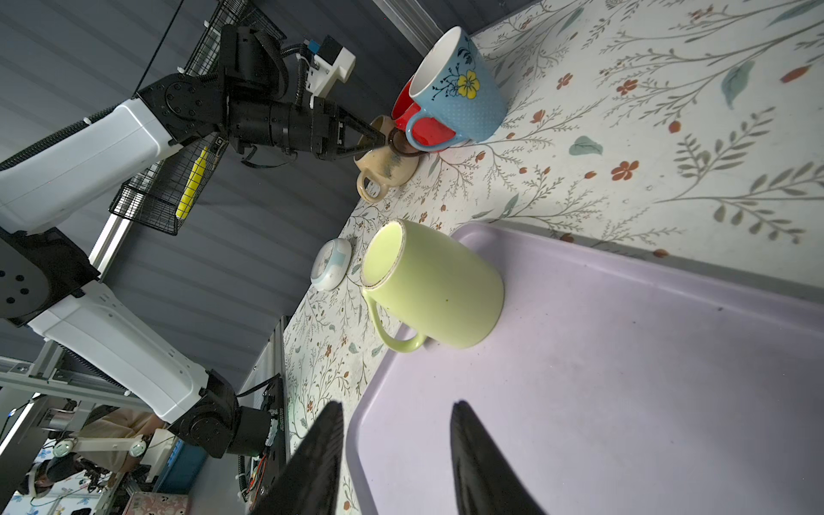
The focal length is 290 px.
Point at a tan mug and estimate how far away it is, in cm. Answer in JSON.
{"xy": [387, 168], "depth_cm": 45.7}
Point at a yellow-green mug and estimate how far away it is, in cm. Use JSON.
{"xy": [433, 283], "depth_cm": 21.0}
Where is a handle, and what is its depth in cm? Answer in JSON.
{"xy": [407, 346], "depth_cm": 28.4}
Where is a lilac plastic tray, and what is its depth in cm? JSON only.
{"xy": [642, 380], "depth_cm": 15.4}
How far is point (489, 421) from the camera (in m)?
0.209
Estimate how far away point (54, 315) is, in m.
0.328
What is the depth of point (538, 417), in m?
0.185
